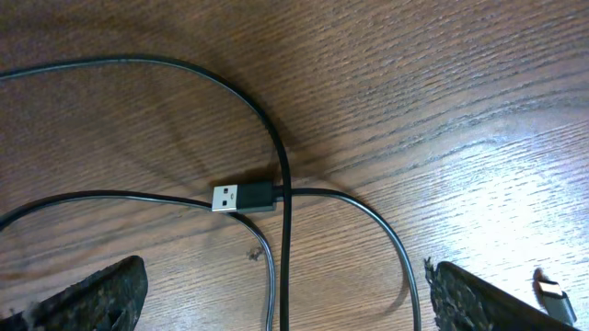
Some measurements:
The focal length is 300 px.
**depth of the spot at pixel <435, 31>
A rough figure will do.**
0.12 m

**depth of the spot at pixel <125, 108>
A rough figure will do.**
0.14 m

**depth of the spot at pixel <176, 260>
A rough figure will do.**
0.16 m

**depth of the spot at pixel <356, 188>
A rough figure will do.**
0.14 m

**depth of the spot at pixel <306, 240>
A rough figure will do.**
0.15 m

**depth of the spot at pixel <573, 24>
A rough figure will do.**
0.11 m

